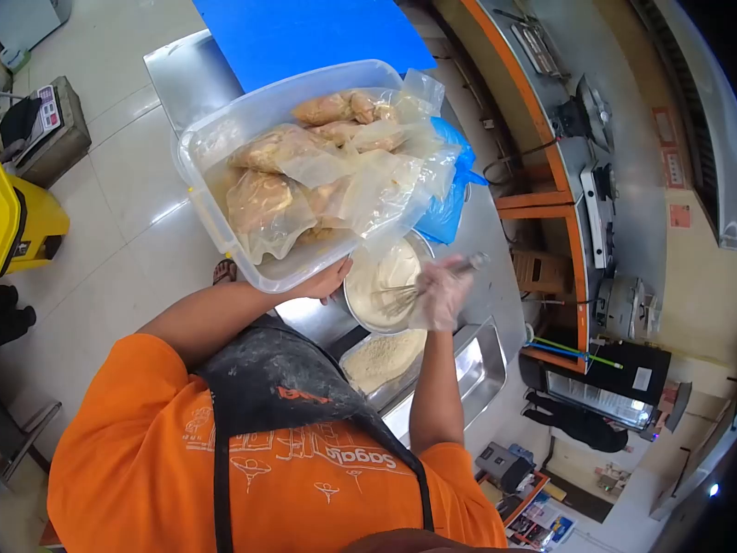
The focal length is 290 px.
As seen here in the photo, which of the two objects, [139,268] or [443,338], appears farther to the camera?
[139,268]

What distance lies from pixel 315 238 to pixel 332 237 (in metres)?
0.039

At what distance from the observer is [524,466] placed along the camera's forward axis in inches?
80.58

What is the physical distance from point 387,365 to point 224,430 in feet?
1.855

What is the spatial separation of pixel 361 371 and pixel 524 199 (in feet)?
4.946

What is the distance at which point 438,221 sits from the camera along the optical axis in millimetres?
680

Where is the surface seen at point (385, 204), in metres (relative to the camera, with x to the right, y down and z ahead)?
(0.026, -0.105, 0.406)

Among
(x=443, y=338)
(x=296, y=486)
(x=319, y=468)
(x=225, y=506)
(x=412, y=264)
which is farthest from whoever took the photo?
(x=412, y=264)

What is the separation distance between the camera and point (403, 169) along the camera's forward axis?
0.414 m

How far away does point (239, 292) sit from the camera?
14.76 inches

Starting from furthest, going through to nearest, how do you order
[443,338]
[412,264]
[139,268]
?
[139,268]
[412,264]
[443,338]

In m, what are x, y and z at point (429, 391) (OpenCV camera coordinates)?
(0.107, 0.191, 0.443)

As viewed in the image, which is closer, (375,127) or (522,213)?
(375,127)

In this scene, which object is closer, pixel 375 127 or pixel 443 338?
pixel 375 127

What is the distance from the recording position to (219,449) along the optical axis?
16.0cm

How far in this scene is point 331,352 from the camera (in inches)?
25.32

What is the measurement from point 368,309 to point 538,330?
261.1 cm

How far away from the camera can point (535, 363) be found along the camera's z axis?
2225 mm

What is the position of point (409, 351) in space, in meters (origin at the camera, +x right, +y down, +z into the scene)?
(0.112, 0.196, 0.731)

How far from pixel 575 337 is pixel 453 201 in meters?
1.923

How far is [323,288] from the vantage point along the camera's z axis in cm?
48.1

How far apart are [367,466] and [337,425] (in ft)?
0.209

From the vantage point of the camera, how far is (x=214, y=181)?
0.502 metres
